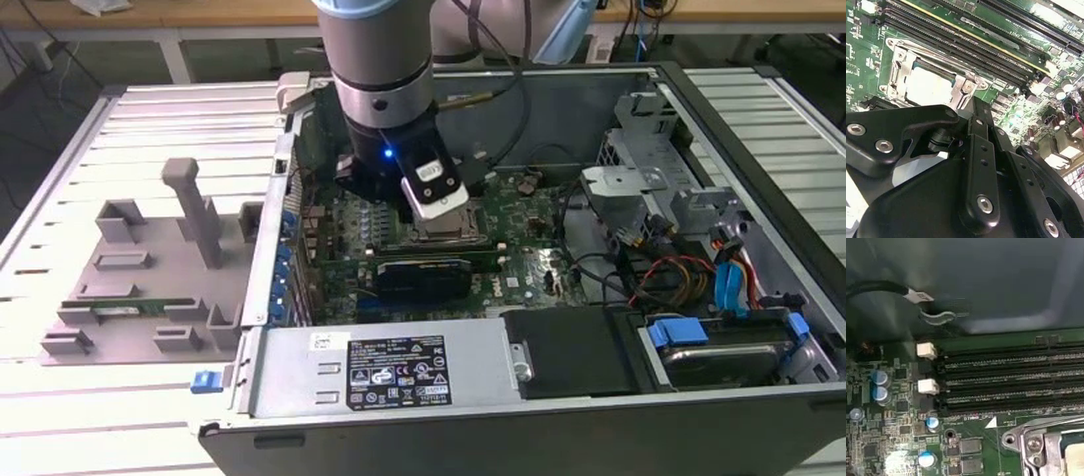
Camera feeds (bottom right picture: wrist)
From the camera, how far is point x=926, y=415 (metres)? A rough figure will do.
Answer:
0.22
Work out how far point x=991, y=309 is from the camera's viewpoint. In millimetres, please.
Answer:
216
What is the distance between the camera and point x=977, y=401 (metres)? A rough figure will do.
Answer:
0.22
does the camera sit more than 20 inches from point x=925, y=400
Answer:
nope
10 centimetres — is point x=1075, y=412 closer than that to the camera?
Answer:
nope
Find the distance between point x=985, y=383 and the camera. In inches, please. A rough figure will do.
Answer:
9
